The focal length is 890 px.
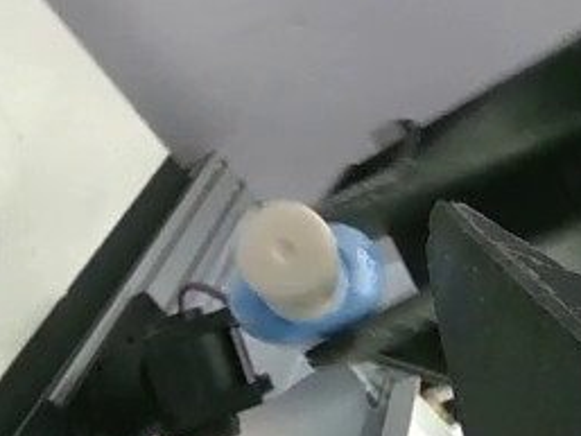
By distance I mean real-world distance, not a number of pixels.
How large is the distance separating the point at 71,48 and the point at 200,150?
17.2 centimetres

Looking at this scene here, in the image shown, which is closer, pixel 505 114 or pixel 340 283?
pixel 340 283

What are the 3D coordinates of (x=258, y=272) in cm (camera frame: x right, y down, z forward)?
(-0.7, 1.1, 18.9)

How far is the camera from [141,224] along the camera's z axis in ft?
2.571

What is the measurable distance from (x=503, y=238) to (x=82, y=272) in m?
0.619

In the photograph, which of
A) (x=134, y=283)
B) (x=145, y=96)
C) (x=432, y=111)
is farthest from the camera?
(x=145, y=96)

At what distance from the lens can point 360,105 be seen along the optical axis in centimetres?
81.3

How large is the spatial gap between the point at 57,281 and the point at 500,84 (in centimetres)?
52.2

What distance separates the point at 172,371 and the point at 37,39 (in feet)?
1.140

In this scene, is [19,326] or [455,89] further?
[455,89]

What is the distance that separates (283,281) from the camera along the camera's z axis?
18.6 cm

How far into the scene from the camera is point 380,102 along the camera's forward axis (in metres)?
0.806

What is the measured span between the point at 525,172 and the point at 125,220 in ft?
1.883

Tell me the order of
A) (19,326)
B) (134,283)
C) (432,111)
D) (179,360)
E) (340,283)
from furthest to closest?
(432,111) → (134,283) → (19,326) → (179,360) → (340,283)

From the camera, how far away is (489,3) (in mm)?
723

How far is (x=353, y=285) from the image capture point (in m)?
0.189

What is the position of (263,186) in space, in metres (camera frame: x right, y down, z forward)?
(-0.028, -0.033, 0.898)

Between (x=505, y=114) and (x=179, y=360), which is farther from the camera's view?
(x=179, y=360)

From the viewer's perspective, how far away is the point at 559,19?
2.341ft

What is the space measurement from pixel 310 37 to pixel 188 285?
24.5 cm

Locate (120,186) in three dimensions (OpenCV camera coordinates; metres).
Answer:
(-0.151, -0.028, 0.784)

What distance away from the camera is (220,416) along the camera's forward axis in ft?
1.917

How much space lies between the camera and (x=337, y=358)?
0.203 metres
